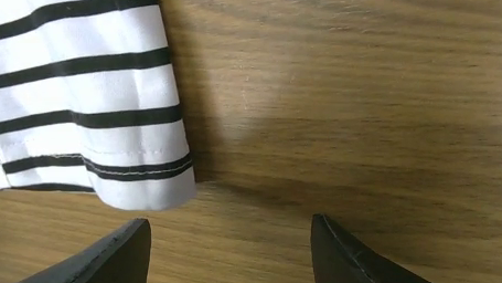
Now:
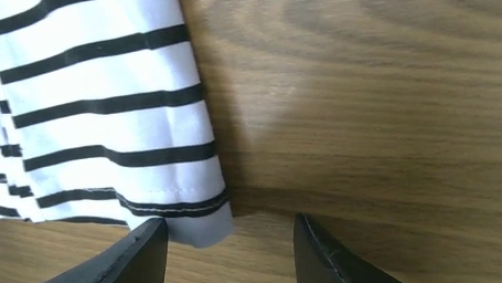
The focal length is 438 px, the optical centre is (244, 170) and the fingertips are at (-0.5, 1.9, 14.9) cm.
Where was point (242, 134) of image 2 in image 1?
[209, 99]
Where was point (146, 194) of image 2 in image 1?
[110, 155]
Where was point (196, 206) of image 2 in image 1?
[159, 168]
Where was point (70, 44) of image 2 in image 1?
[39, 4]
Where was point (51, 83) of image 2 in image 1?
[18, 45]
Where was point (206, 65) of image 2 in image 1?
[176, 30]
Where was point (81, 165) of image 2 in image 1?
[48, 131]
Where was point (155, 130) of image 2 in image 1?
[121, 92]
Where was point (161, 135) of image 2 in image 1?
[128, 97]
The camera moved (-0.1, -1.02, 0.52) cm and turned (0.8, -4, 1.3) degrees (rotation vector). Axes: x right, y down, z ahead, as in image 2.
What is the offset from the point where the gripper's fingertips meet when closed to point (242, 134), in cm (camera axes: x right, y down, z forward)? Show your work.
In image 1: (209, 99)
Lens distortion: small
Corrected for the turn = (209, 99) rotated by (-0.8, 4, -1.3) degrees = (238, 106)
Parallax in y = 106 - 134 = -28 px
Pixels from centre = 106 - 170 = -64 px
Depth = (focal length * move down - pixels from centre * move ahead) / parallax = (438 * (-1.02) - (-64) * 0.52) / (-28) = (-446.76 - (-33.28)) / (-28) = -413.48 / (-28) = 14.8 cm
Right of the camera = (x - centre x) * depth / focal length = (242 - 244) * 14.8 / 438 = -0.1 cm
Down from the camera = (y - centre y) * depth / focal length = (134 - 170) * 14.8 / 438 = -1.2 cm
From the fingertips = (right, down, depth) - fingertips = (-0.1, -1.2, 14.8) - (-0.5, 1.9, 14.9) = (0.4, -3.1, -0.1) cm
Would the fingertips close on that exact spot? no
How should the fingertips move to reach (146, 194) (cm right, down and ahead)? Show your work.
In image 1: (110, 155)
Lens distortion: small
Corrected for the turn = (110, 155) rotated by (-0.8, 4, -1.3) degrees = (143, 164)
Parallax in y = 164 - 194 = -30 px
Pixels from centre = 164 - 170 = -6 px
Depth = (focal length * move down - pixels from centre * move ahead) / parallax = (438 * (-1.02) - (-6) * 0.52) / (-30) = (-446.76 - (-3.12)) / (-30) = -443.64 / (-30) = 14.8 cm
Right of the camera = (x - centre x) * depth / focal length = (146 - 244) * 14.8 / 438 = -3.3 cm
Down from the camera = (y - centre y) * depth / focal length = (194 - 170) * 14.8 / 438 = 0.8 cm
From the fingertips = (right, down, depth) - fingertips = (-3.3, 0.8, 14.8) - (-0.5, 1.9, 14.9) = (-2.8, -1.1, -0.1) cm
Would the fingertips close on that exact spot? maybe
